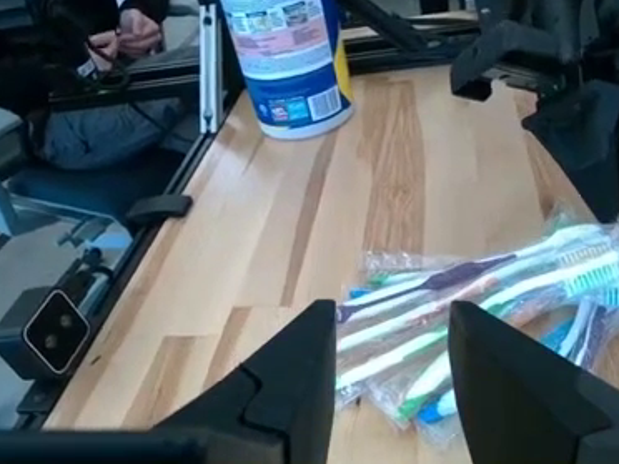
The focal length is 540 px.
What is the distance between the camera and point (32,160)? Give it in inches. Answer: about 54.7 inches
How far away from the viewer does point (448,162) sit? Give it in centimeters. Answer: about 47.6 centimeters
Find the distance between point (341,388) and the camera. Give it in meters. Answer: about 0.307 meters
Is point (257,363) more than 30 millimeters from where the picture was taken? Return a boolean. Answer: true
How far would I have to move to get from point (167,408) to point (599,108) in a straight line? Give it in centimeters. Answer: about 31.0 centimeters
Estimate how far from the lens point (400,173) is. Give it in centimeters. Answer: about 47.9 centimeters
